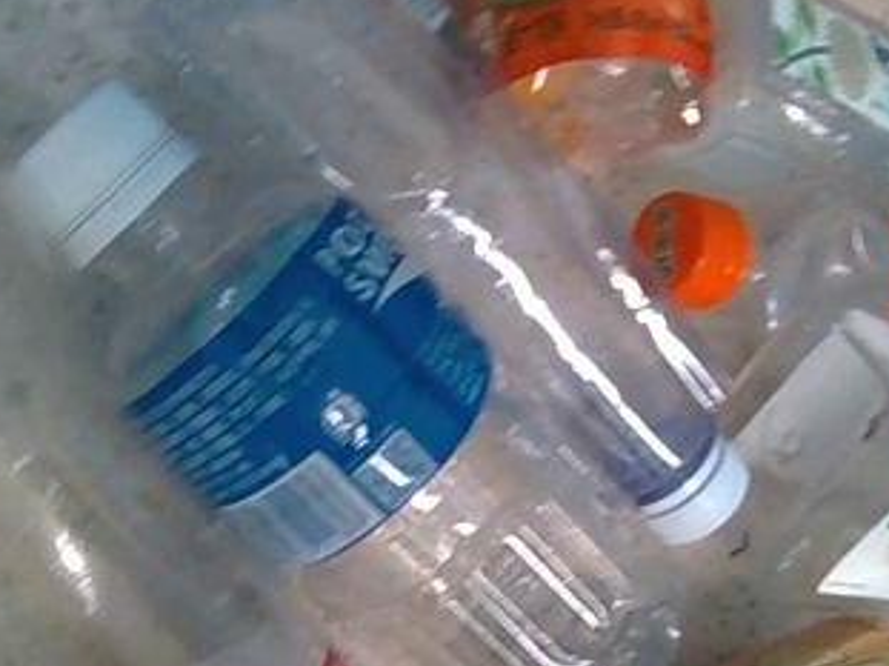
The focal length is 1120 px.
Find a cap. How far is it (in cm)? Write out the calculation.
Pixel: (112, 152)
Opposite edges: (37, 230), (154, 112)
Apparent size = √((154 − 37)² + (230 − 112)²) = 166 px
True size ≈ 2.9 cm
Distance from the camera = focal length × true size / apparent size = 1120 × 2.9 / 166 = 19.6 cm
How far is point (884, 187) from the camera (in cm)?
34.5
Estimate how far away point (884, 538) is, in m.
0.304
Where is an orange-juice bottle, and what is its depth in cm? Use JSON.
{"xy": [590, 1], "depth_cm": 26.1}
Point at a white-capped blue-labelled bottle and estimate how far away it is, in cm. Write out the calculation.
Pixel: (290, 358)
Opposite edges: (235, 525), (449, 307)
Apparent size = √((449 − 235)² + (525 − 307)²) = 305 px
True size ≈ 5.8 cm
Distance from the camera = focal length × true size / apparent size = 1120 × 5.8 / 305 = 21.3 cm
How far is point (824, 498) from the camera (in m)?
0.289
